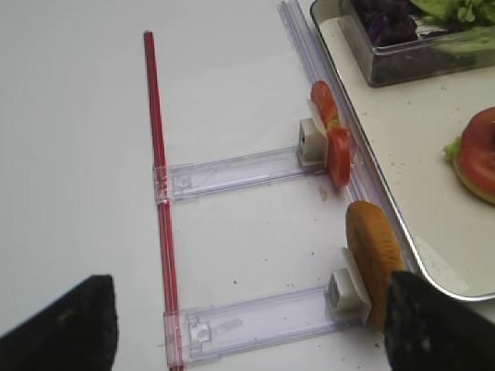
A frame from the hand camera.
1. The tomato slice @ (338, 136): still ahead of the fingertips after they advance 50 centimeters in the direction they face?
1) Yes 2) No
2
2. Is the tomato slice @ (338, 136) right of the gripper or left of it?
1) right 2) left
1
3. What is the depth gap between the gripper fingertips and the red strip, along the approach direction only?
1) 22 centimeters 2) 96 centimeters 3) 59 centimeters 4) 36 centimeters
1
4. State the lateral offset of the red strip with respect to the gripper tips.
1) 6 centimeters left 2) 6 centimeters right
1
